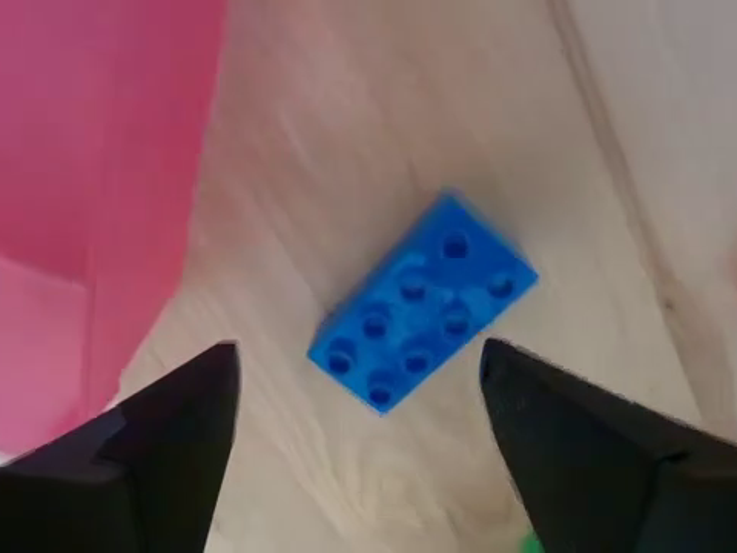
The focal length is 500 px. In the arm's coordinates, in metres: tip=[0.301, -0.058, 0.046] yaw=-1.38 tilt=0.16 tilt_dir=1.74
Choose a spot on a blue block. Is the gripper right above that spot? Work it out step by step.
Blue block: at (423, 300)
Spot straight below the gripper: (377, 303)
Gap right in the image ≈ 0.013 m
Gap up in the image ≈ 0.002 m
Image right, in the arm's axes = (cos(yaw), sin(yaw)) = (cos(-1.38), sin(-1.38)) = (0.190, -0.982)
Image up, in the arm's axes = (-sin(yaw), cos(yaw)) = (0.982, 0.190)
Move = gap right * image right + gap up * image up = 0.013 * (0.190, -0.982) + 0.002 * (0.982, 0.190) = (0.004, -0.012) m
New position = tip + move = (0.301, -0.058) + (0.004, -0.012) = (0.305, -0.070) m
Distance to move = sqrt(0.004^2 + (-0.012)^2) = 0.013 m
Lined up (within 0.02 m)? 0.013 < 0.02, so yes
